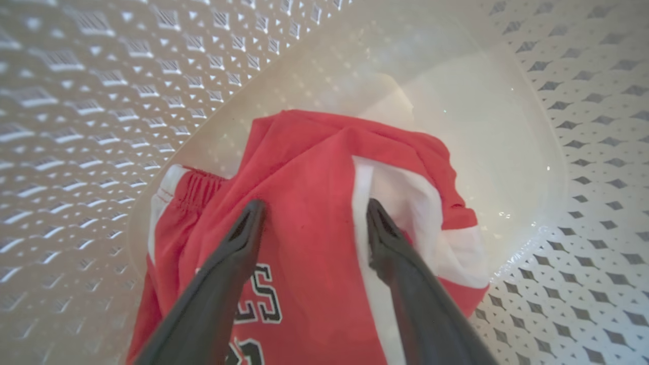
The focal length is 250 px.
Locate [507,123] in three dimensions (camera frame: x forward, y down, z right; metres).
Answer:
(0.144, -0.030, 0.110)

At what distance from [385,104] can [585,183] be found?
4.49 inches

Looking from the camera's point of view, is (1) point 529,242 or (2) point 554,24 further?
(1) point 529,242

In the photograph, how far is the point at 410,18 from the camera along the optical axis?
12.7 cm

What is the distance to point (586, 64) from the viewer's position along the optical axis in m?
0.096

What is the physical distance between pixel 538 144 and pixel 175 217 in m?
0.198

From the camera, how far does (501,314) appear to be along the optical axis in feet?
0.478

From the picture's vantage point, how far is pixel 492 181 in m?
0.157

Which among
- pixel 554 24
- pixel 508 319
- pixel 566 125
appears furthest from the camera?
pixel 508 319

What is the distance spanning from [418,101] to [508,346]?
149mm

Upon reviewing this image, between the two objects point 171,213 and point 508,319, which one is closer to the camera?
point 171,213

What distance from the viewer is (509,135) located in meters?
0.146

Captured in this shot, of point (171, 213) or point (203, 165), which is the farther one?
point (203, 165)

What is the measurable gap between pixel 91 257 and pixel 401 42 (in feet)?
0.635

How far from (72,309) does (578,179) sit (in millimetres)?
260

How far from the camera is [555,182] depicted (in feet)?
0.456

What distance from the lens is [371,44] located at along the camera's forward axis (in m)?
0.136

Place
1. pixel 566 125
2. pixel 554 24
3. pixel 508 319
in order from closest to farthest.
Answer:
pixel 554 24
pixel 566 125
pixel 508 319

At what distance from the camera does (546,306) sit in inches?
5.19

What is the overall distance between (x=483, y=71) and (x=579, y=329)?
142 millimetres

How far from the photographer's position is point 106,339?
0.395ft

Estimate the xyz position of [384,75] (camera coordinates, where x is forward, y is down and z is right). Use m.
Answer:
(0.144, -0.058, 0.036)

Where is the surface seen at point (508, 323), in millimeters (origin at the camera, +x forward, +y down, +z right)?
(140, 88, 110)
